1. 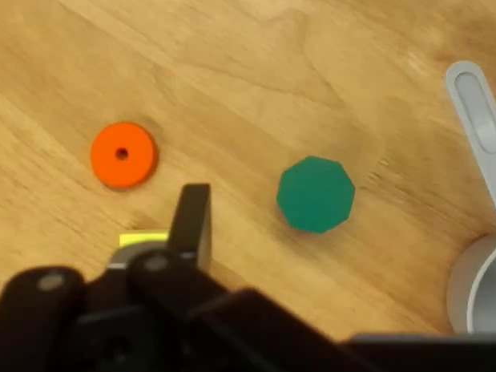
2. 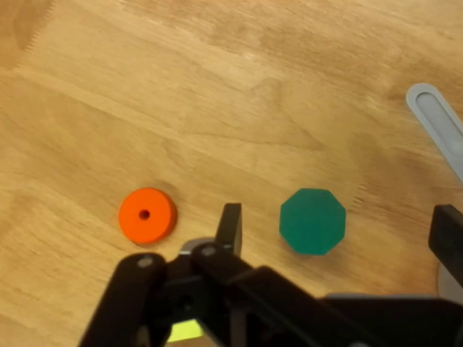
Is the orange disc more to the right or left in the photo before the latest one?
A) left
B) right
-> A) left
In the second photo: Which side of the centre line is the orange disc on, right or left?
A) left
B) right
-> A) left
